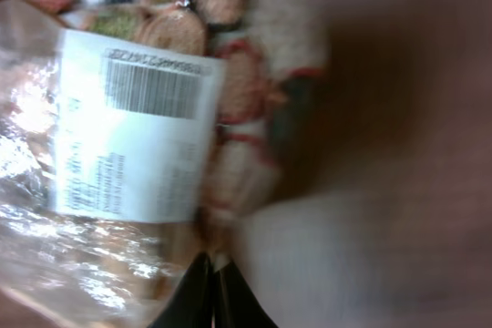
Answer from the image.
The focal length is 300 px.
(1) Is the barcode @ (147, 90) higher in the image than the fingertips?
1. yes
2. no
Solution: 1
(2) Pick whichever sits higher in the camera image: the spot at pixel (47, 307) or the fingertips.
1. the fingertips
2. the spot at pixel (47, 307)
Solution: 1
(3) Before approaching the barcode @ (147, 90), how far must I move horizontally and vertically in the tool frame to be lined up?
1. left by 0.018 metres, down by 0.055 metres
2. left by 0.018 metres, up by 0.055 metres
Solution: 2
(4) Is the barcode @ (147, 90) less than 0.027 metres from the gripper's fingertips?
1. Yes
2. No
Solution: 2
